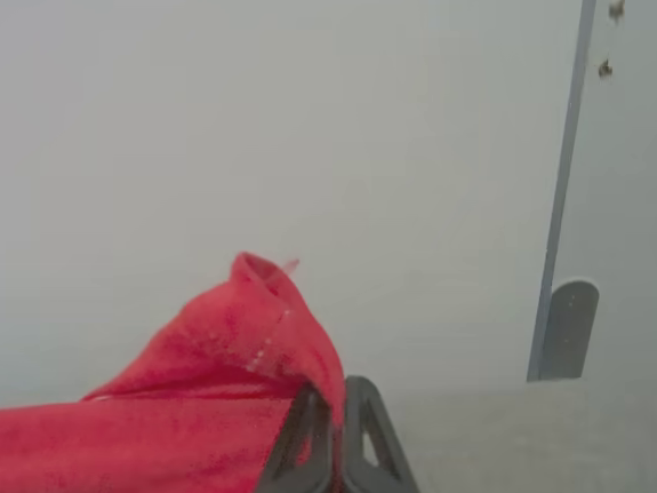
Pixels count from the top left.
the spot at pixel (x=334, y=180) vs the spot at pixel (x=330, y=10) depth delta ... 0.051 m
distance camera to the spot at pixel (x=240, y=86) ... 0.337 m
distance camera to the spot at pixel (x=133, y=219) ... 0.380 m
